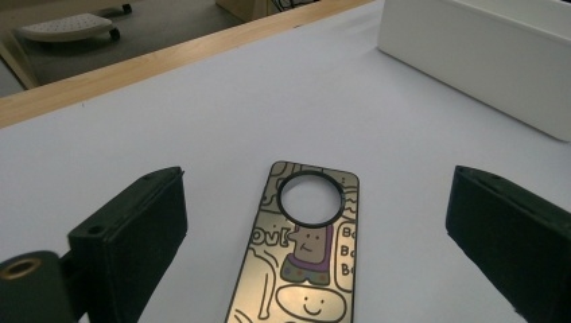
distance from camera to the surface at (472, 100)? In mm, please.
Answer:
Looking through the camera, the surface at (472, 100) is about 351 mm away.
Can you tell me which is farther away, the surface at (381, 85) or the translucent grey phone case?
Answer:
No translucent grey phone case in view, so I can't say.
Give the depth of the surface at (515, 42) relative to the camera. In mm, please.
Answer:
The picture puts the surface at (515, 42) at a depth of 290 mm.
